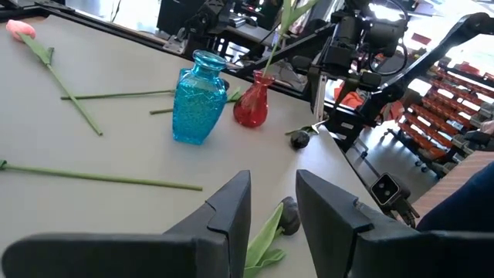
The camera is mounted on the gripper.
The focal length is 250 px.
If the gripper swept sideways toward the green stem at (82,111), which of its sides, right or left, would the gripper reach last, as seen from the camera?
Left.
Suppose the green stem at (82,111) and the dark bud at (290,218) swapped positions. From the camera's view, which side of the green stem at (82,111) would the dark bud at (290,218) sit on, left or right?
Left.
